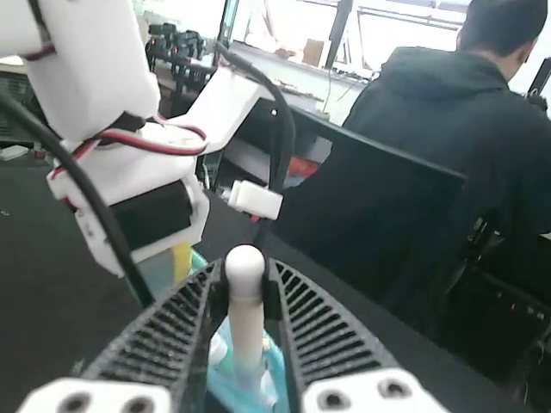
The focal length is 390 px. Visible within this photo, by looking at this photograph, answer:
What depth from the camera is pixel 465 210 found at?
2.765 feet

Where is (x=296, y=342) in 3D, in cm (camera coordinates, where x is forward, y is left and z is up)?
(9.3, -0.3, -3.2)

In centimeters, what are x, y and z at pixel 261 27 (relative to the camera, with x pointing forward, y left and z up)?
(303.0, 16.8, 139.3)

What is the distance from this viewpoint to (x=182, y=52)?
2431mm

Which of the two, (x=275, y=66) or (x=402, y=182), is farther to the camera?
(x=275, y=66)

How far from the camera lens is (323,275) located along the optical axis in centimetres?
54.2

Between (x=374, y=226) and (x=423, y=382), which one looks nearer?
(x=423, y=382)

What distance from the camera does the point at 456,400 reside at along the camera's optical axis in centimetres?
39.6

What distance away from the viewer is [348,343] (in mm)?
92

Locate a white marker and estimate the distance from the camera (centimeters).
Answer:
(245,314), 13.7 centimeters

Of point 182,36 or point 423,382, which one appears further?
point 182,36

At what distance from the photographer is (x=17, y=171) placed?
0.55m

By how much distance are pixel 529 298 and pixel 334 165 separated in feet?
3.61

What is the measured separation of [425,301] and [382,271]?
0.551 ft

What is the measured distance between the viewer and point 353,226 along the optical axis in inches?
34.62

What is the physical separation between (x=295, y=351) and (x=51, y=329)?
12.65 inches

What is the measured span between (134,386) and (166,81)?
2.66 m

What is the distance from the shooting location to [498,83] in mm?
879
